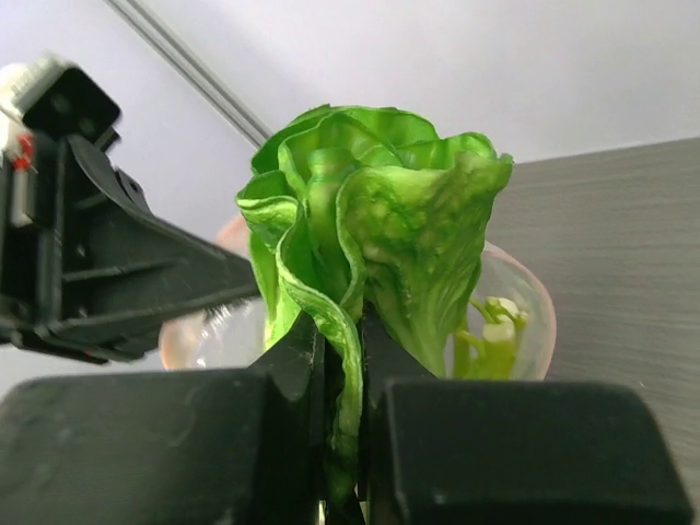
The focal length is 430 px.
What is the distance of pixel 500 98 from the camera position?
48.4 centimetres

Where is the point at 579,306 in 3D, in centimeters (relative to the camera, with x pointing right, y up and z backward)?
(21.4, -4.2, -40.0)

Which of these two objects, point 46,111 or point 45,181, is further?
point 46,111

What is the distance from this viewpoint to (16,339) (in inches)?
6.66

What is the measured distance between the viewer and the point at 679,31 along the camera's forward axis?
0.35m

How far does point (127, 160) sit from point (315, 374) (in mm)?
639

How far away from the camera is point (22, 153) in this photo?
192 mm

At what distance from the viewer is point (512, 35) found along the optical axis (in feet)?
1.36

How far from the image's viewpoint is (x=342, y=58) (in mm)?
534

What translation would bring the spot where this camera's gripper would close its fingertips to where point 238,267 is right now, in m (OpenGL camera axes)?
(-0.045, 0.016, -0.032)

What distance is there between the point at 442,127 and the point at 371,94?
0.10m

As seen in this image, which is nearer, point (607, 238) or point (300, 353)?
point (300, 353)

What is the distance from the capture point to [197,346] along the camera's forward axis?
0.20 m

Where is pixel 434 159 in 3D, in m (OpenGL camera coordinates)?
(0.029, 0.035, -0.147)

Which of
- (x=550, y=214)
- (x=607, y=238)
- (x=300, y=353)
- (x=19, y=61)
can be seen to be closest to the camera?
(x=300, y=353)

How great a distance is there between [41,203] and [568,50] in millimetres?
443

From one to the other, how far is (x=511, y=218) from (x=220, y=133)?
1.580ft

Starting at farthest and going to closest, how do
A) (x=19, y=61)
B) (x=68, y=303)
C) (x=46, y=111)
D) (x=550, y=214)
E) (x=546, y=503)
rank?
(x=19, y=61), (x=550, y=214), (x=46, y=111), (x=68, y=303), (x=546, y=503)

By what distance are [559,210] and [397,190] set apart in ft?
1.39

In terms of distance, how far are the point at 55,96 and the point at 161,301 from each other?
0.432 ft

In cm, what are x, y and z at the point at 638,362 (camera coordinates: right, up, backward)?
(23.2, -8.1, -34.3)

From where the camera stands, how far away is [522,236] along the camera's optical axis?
0.49m

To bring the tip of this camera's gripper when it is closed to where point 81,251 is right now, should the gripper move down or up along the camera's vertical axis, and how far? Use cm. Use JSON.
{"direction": "up", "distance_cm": 2.3}

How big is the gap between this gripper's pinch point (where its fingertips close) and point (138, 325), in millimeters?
91

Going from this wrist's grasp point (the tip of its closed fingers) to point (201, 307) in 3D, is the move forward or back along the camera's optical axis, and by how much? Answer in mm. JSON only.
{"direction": "forward", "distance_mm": 29}

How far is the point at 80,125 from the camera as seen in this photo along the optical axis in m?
0.23

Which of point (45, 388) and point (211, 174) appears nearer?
point (45, 388)
